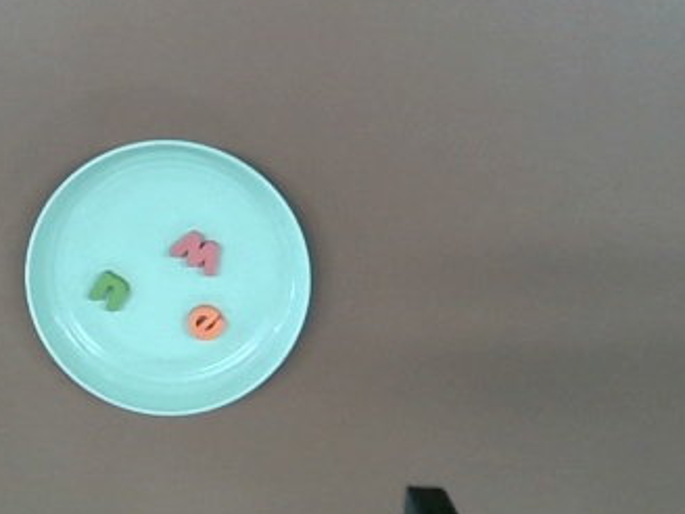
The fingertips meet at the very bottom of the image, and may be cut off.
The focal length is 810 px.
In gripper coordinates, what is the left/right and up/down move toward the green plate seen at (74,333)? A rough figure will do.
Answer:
0.10 metres to the left, then 0.08 metres down.
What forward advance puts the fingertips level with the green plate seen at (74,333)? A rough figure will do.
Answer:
About 0.42 metres.
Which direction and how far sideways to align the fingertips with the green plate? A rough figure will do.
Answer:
0.10 metres to the left.
